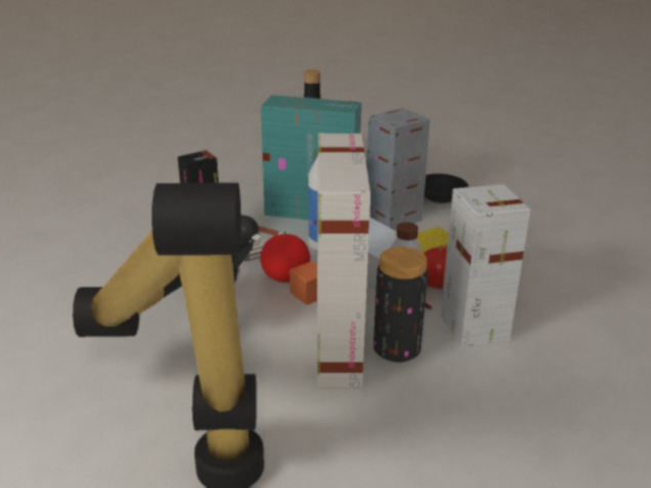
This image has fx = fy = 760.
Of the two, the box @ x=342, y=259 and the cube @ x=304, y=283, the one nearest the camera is the box.
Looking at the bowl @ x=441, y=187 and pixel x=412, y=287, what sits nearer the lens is pixel x=412, y=287.
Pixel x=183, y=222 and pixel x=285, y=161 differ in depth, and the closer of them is pixel x=183, y=222.
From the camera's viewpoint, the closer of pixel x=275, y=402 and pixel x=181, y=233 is pixel x=181, y=233.
